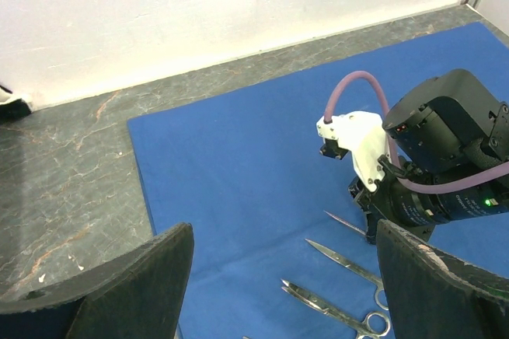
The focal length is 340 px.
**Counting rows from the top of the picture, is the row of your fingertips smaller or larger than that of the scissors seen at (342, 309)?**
Smaller

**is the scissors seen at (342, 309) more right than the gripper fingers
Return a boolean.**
True

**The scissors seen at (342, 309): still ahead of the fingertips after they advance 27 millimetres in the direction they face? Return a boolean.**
True

